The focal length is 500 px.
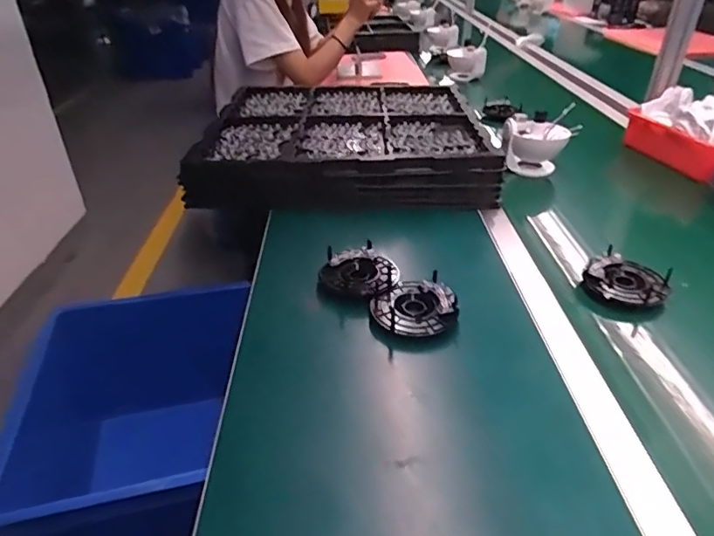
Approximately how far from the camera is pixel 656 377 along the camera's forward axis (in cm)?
51.6

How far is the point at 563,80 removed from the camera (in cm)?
217.6

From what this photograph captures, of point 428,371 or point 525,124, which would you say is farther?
point 525,124

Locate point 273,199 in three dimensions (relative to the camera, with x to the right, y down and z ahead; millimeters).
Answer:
(-136, -112, 819)

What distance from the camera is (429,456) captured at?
554 millimetres

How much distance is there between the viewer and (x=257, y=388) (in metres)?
0.588

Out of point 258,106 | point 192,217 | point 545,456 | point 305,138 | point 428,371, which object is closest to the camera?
point 545,456

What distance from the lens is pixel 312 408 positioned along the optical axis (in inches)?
23.22

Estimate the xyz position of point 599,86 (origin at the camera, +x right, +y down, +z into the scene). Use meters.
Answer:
(1.027, -0.768, 2.131)

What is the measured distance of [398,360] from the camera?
58.2 centimetres

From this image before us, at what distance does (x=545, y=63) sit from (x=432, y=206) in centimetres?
159.0

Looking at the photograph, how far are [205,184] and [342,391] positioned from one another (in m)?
0.444

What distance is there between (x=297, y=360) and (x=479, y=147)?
1.610ft

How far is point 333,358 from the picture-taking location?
591mm

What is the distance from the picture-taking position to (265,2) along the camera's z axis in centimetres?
119.9

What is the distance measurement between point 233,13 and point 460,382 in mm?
1049

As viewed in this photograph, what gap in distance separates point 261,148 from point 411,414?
1.803 ft

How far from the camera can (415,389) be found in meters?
0.575

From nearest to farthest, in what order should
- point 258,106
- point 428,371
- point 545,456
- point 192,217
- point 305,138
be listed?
point 545,456
point 428,371
point 305,138
point 258,106
point 192,217

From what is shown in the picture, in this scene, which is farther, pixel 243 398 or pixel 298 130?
pixel 298 130

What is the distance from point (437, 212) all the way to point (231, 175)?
0.348 meters

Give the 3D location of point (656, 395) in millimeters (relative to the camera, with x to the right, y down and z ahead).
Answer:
(306, 131, 513)
